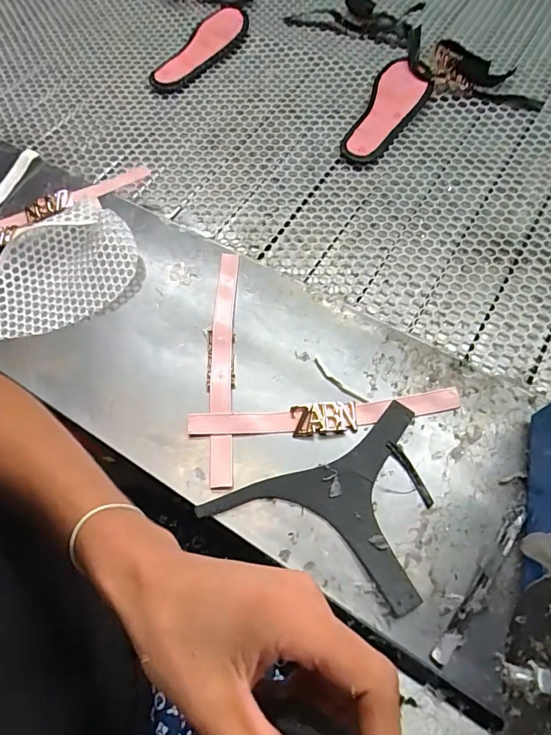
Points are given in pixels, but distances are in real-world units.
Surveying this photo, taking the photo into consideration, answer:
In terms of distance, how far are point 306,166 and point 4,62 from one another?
54.5 centimetres

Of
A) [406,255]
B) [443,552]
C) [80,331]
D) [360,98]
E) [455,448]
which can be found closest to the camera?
[443,552]

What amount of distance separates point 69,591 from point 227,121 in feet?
2.023

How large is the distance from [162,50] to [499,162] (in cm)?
55.3

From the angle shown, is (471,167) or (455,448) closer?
(455,448)

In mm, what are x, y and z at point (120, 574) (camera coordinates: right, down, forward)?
(-74, 99, 215)

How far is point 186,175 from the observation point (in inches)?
23.84

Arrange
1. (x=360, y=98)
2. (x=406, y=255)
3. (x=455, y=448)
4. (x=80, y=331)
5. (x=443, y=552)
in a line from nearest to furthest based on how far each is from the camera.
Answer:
1. (x=443, y=552)
2. (x=455, y=448)
3. (x=80, y=331)
4. (x=406, y=255)
5. (x=360, y=98)

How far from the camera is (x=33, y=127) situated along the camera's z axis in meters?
0.646

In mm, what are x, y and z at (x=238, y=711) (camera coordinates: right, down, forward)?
(-14, 134, 175)

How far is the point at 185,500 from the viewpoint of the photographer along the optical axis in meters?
0.395

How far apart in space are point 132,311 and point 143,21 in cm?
61.7

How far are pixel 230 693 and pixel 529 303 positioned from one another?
18.92 inches

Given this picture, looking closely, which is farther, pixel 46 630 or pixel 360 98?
pixel 360 98

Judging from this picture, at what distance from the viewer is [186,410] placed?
0.434m

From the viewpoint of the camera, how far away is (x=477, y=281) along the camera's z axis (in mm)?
513

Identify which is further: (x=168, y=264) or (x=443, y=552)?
(x=168, y=264)

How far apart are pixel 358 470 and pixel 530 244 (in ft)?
1.155

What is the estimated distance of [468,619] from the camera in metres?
0.344

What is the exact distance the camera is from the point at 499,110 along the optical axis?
0.624 meters

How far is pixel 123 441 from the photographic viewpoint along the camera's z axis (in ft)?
1.367

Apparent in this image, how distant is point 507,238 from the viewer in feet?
1.755

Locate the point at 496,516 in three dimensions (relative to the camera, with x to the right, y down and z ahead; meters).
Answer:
(0.186, 0.126, 0.379)
